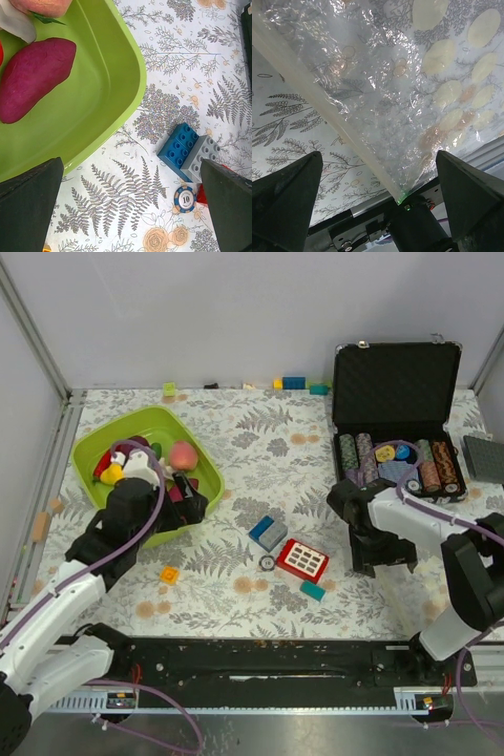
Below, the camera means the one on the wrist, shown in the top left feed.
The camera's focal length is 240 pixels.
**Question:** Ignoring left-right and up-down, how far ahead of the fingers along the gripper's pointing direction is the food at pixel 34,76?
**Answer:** about 11.7 cm

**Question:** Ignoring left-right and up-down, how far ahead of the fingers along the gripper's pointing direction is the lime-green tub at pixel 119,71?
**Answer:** about 15.9 cm

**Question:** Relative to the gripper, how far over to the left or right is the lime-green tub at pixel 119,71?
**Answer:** left: 1.5 cm

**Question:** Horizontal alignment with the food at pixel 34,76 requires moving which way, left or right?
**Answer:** left

